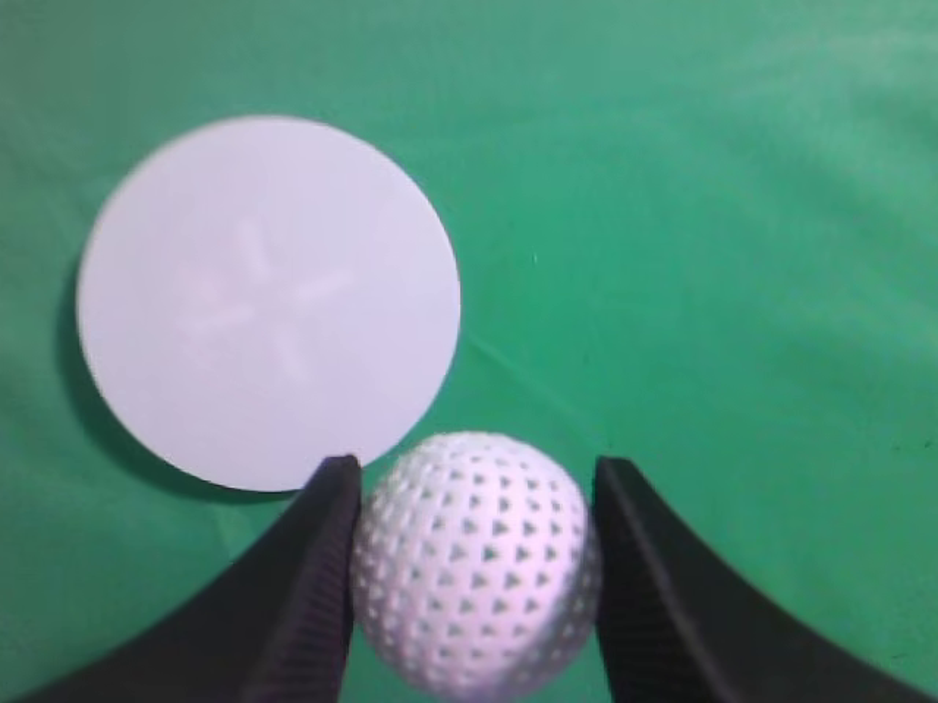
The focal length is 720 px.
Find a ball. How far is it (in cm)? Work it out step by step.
Pixel: (477, 563)
Edge pixels: (355, 567), (597, 567)
Span in pixels = 597 - 355 = 242 px
True span ≈ 3.4 cm
Distance from the camera = focal length * true span / span in pixels = 720 * 3.4 / 242 = 10.1 cm
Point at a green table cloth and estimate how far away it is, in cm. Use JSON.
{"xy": [704, 264], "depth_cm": 24.4}
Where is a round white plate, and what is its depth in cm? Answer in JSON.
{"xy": [267, 300], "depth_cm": 25.3}
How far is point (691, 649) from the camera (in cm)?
6.9
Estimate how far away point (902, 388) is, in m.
0.23
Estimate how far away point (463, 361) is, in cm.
25.3
